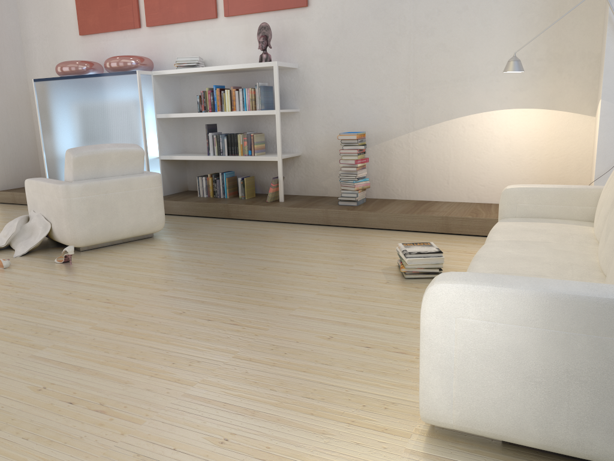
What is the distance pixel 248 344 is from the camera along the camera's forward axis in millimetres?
2541

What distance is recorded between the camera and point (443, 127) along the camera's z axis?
5084 millimetres

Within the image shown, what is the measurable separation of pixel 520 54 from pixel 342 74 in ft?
5.52

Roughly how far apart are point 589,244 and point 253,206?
3.34m

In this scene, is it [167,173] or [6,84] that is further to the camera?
[6,84]

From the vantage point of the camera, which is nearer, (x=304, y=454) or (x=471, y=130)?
(x=304, y=454)

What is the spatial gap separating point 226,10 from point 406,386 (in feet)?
16.1

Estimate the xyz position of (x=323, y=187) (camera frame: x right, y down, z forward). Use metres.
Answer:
(0.18, -0.47, 5.77)

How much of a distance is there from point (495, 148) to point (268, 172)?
245cm

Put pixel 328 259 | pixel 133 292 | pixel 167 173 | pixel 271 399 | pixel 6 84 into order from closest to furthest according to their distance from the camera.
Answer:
1. pixel 271 399
2. pixel 133 292
3. pixel 328 259
4. pixel 167 173
5. pixel 6 84

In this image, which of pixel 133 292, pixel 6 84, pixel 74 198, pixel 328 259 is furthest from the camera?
pixel 6 84

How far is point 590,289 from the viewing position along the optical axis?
1462mm

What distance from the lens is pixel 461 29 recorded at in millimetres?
4832

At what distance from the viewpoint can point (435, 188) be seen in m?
5.24

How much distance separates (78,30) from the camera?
22.2 ft

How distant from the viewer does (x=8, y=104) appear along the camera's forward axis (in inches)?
283

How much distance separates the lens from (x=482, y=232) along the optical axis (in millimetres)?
4437

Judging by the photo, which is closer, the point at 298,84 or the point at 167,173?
the point at 298,84

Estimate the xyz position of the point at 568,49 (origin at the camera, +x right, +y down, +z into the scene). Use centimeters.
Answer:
(221, -153, 450)

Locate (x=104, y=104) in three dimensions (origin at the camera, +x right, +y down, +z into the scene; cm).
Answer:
(-229, -142, 600)

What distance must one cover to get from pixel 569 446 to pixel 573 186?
6.89ft

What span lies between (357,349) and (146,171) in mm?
3158

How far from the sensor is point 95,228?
4.35 meters
